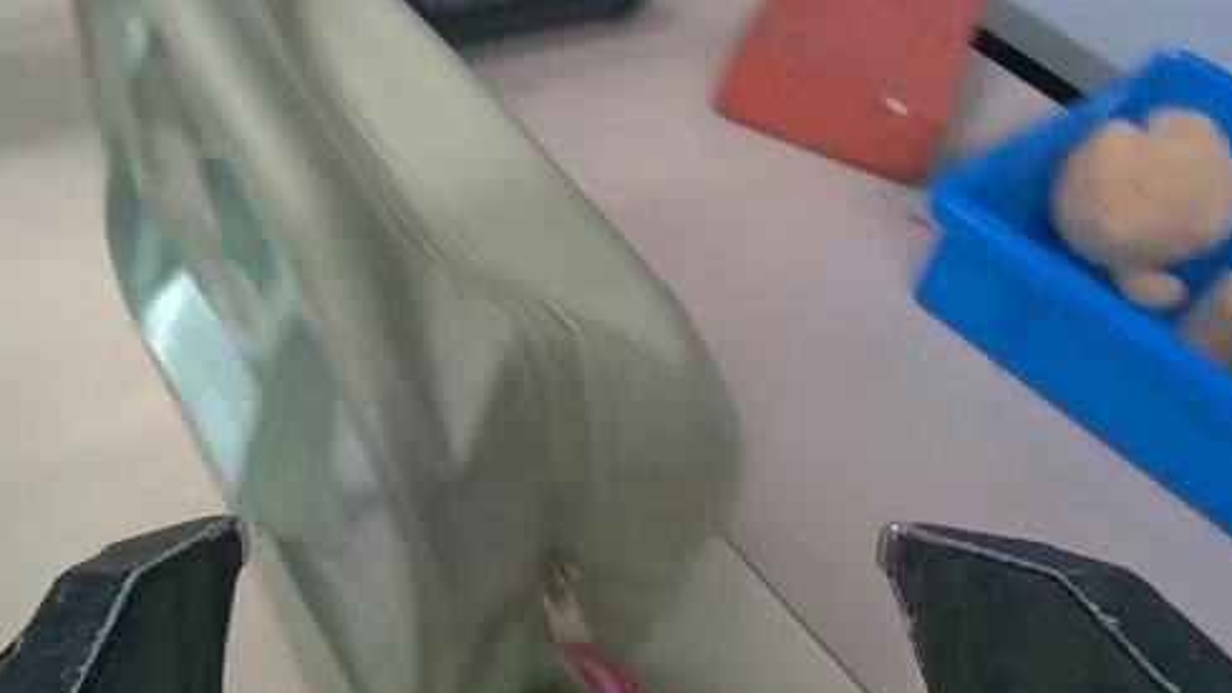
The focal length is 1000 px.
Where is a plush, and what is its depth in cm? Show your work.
Position in the image: (1145, 195)
Edges: (1096, 262), (1216, 123)
Apparent span = √((1216 − 1096)² + (262 − 123)²) = 184 px
True span ≈ 8.0 cm
Distance from the camera = focal length × true span / apparent span = 1000 × 8.0 / 184 = 43.5 cm
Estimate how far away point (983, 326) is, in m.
0.432
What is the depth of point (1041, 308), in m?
0.402
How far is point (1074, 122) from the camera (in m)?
0.479
